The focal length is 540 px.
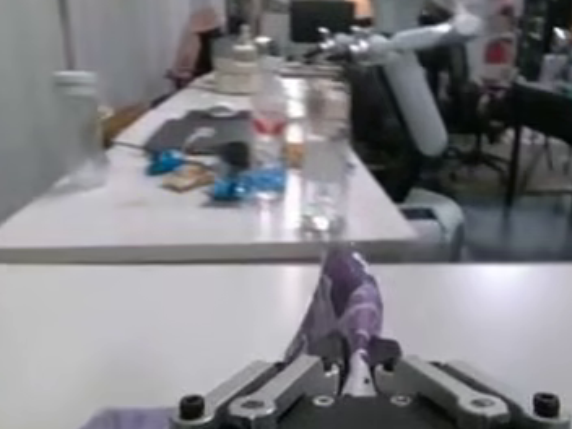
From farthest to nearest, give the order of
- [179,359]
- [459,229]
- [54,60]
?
[54,60]
[459,229]
[179,359]

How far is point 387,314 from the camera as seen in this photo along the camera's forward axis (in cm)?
53.6

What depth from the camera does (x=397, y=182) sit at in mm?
2538

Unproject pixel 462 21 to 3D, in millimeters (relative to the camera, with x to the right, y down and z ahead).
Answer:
(655, -713, 1947)

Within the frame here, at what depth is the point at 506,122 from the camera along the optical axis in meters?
3.41

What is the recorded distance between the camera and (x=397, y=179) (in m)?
2.54

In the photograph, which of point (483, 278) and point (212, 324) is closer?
point (212, 324)

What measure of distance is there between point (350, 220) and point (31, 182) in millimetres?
2199

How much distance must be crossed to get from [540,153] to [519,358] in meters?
4.07

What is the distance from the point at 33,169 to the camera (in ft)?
8.50

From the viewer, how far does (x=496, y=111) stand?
344.6 cm

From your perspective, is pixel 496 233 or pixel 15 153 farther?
pixel 496 233

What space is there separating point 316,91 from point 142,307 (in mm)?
358

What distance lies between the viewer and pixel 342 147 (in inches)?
28.98

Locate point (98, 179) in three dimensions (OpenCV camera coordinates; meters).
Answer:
(-0.333, -0.062, 0.977)

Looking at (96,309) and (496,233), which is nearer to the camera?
(96,309)

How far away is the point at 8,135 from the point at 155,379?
7.353 ft

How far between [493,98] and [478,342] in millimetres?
3397

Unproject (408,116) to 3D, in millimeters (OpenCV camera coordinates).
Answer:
(534, -426, 2299)

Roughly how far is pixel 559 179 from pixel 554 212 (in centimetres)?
65.9

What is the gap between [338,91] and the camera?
0.72 meters

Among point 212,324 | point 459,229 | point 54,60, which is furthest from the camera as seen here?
point 54,60

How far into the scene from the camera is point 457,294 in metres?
0.57
